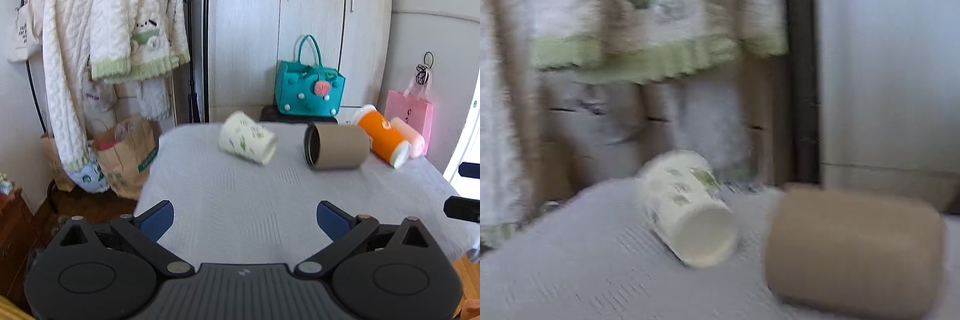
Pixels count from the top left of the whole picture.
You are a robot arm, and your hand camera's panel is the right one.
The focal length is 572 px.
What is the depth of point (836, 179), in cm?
115.4
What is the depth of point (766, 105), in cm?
128.6
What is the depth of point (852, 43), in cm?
103.0
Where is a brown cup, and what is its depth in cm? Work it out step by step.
Pixel: (856, 254)
Edges: (766, 241), (944, 268)
Apparent size = √((944 − 766)² + (268 − 241)²) = 180 px
Real size ≈ 10.8 cm
Distance = focal length × real size / apparent size = 572 × 10.8 / 180 = 34.3 cm
